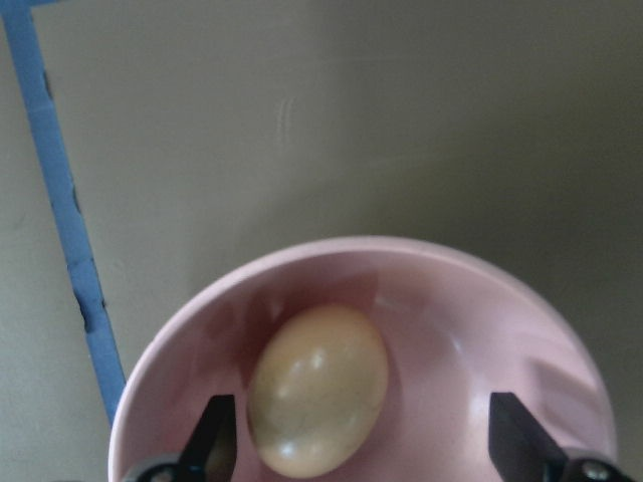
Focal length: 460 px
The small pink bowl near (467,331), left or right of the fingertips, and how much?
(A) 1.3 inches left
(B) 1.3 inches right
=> B
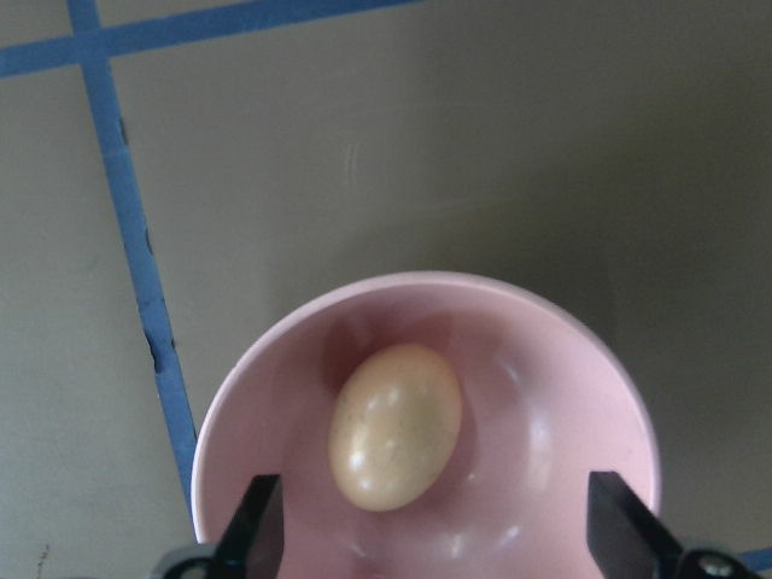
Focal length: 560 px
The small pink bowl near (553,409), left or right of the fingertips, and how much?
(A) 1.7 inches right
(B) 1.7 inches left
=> A
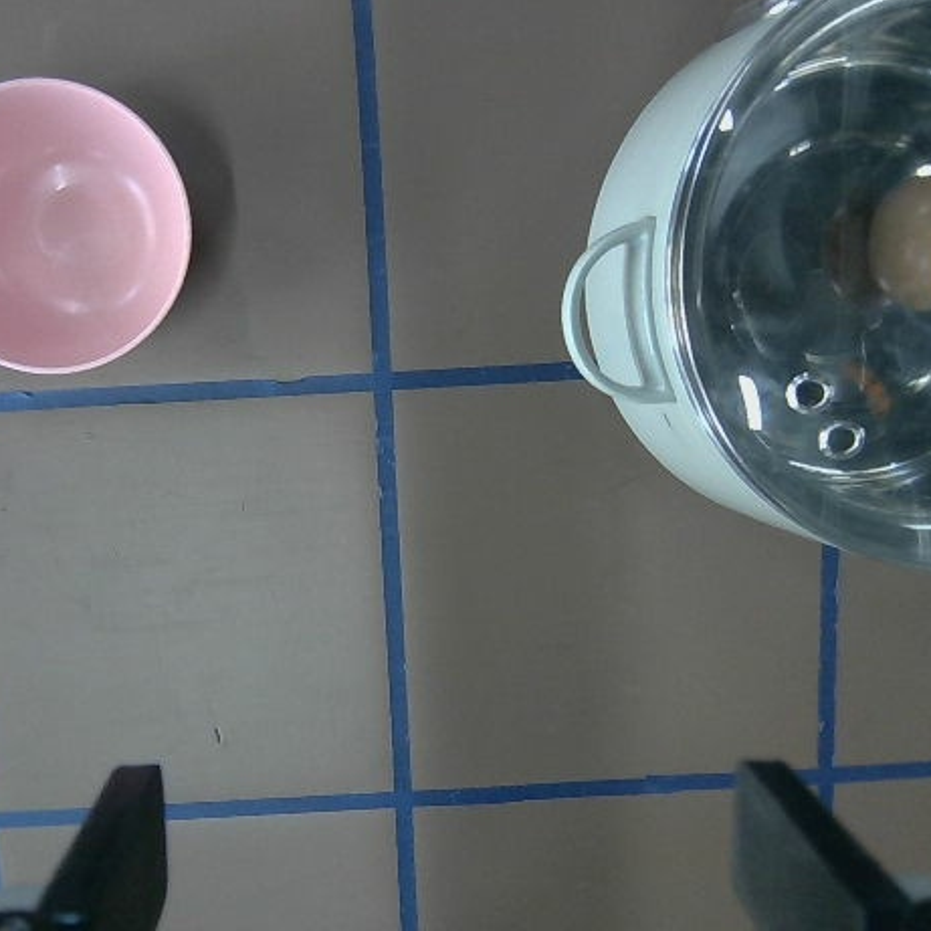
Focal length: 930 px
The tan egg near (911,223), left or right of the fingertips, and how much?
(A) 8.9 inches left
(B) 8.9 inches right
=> B
